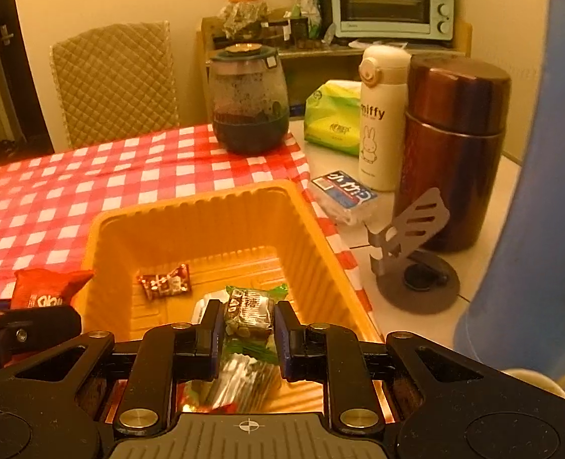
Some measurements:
sensor-to-spot at pixel (405, 121) distance - 36.6 centimeters
the spot at pixel (314, 53) observed depth - 104.6 centimeters
distance camera to the spot at pixel (327, 232) - 42.0 centimeters
farther of the spot at pixel (428, 197) and the spot at pixel (398, 77) - The spot at pixel (398, 77)
depth of the spot at pixel (52, 47) - 97.8 centimeters
